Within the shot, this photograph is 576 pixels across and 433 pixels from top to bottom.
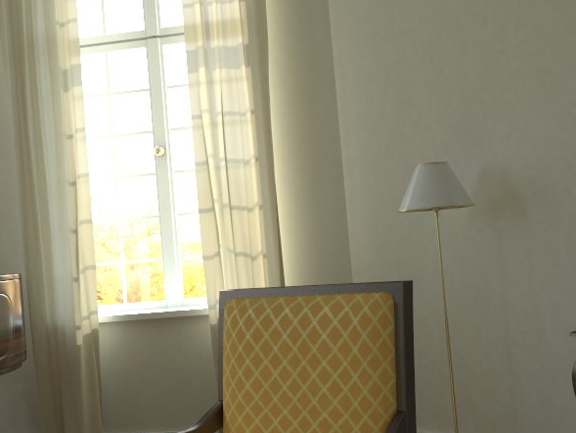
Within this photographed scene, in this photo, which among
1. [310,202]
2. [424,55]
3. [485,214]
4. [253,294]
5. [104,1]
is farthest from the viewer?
[104,1]

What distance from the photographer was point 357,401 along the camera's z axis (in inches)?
87.7

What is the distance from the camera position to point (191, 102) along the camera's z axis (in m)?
5.38

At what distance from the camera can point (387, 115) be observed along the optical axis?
197 inches

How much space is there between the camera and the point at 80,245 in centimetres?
548

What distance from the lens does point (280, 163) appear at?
5.45m

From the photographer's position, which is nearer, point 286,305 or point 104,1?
point 286,305

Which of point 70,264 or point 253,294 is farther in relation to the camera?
point 70,264

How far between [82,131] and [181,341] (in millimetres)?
1465

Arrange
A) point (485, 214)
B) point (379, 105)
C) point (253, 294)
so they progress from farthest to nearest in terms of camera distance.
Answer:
point (379, 105) > point (485, 214) > point (253, 294)

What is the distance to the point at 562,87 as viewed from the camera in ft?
13.1

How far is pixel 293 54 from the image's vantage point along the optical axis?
17.9 ft

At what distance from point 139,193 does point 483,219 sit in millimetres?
2524

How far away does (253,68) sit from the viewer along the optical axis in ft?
17.4

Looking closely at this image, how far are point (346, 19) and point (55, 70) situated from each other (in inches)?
74.0

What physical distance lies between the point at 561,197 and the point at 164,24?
10.2 ft

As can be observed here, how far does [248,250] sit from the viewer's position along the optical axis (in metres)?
5.28

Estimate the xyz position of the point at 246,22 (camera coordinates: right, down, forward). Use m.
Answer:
(-0.25, -1.19, 5.32)

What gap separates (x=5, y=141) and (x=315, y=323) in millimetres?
4032

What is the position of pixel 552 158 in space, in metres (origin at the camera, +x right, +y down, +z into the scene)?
(1.25, -0.28, 4.07)

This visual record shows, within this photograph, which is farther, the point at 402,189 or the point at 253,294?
the point at 402,189

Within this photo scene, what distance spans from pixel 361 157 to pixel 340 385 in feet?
10.1

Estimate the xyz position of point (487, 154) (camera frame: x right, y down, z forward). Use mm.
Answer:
(1020, -317, 4403)
